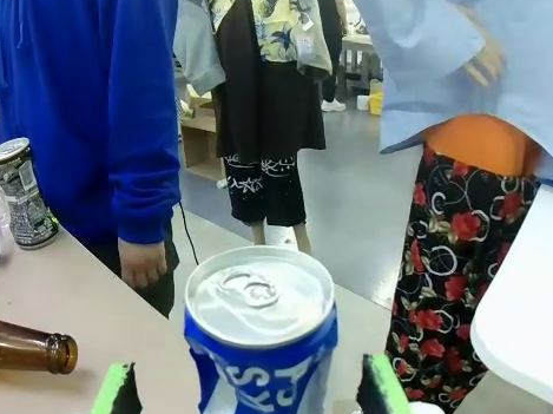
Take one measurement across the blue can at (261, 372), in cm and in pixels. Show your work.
Physical size ≈ 5.1 cm
Edge pixels: (200, 378), (330, 367)
Apparent size = √((330 − 200)² + (378 − 367)²) = 130 px
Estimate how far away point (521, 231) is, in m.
0.399
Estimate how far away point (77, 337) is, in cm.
30.8
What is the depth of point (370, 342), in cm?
148.7
